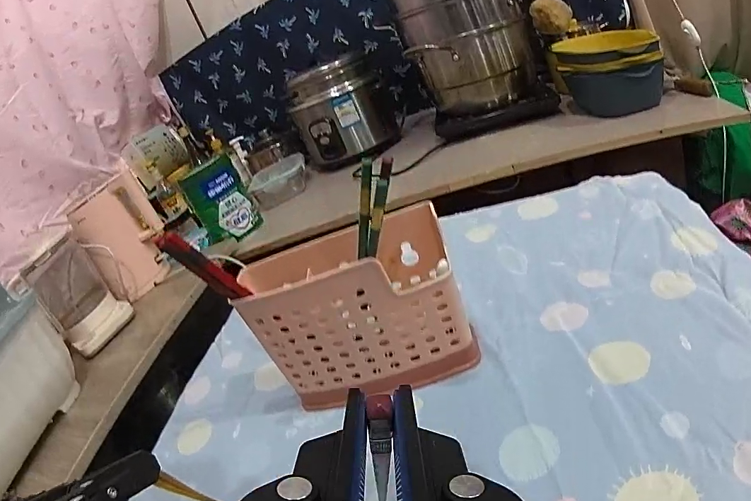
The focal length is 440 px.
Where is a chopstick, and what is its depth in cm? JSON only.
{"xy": [172, 244], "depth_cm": 31.3}
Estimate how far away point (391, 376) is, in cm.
40.0
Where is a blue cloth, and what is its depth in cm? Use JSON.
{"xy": [227, 88], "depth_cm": 124.6}
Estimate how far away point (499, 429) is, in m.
0.328
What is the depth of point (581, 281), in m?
0.431
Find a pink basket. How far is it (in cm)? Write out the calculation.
Position in the image: (341, 320)
Edges: (263, 345), (455, 283)
Size in pixels = sqrt((455 - 263)^2 + (345 - 283)^2) = 202 px
Actual size: about 18.0 cm
Depth = focal length * actual size / size in pixels = 440 * 18.0 / 202 = 39.2 cm
